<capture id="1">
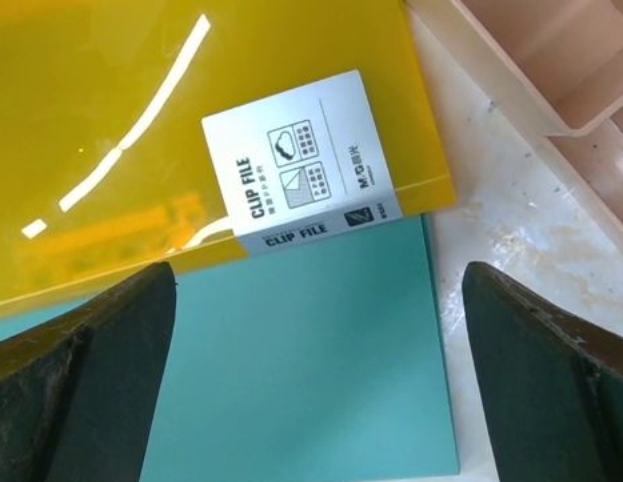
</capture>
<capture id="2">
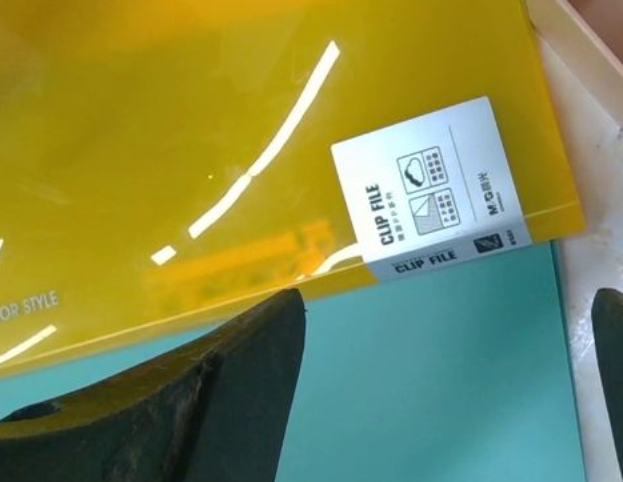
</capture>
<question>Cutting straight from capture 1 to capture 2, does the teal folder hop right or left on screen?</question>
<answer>right</answer>
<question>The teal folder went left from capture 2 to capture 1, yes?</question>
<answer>yes</answer>
